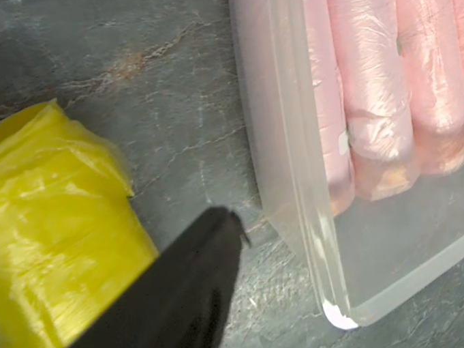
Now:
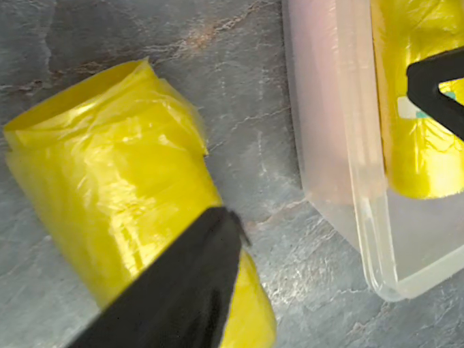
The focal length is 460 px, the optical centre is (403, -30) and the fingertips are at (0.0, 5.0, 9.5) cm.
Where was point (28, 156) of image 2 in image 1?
out of view
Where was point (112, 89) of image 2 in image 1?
[8, 140]
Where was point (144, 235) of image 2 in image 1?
[54, 295]
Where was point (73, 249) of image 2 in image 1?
out of view
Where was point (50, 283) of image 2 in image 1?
out of view
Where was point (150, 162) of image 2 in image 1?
[56, 215]
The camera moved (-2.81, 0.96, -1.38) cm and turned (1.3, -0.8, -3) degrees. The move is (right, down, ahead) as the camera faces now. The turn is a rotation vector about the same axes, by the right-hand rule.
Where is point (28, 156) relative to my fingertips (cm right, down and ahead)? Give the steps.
In image 1: out of view, so can't triangulate
Depth ≈ 16.4 cm
Right of the camera ≈ -13.4 cm
Down from the camera ≈ 6.2 cm
Offset = (right, down, depth) − fingertips = (-13.4, 6.2, 16.4) − (0.0, 5.0, 9.5) = (-13.4, 1.2, 6.9) cm
Between the fingers? no
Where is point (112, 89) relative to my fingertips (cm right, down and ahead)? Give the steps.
In image 1: (8, 140)
Lens distortion: small
Corrected for the turn = (8, 140) rotated by (-1.3, 0.8, 3) degrees = (7, 129)
Parallax in x = 7 − 112 = -105 px
Pixels from centre = 7 − 403 = -396 px
Depth = (focal length × move right − pixels from centre × move ahead) ÷ parallax = (460 × (-2.81) − (-396) × (-1.38)) ÷ (-105) = (-1292.6 − 546.48) ÷ (-105) = -1839.08 ÷ (-105) = 17.5 cm
Right of the camera ≈ -11.1 cm
Down from the camera ≈ 4.2 cm
Offset = (right, down, depth) − fingertips = (-11.1, 4.2, 17.5) − (0.0, 5.0, 9.5) = (-11.1, -0.8, 8.0) cm
Between the fingers? no
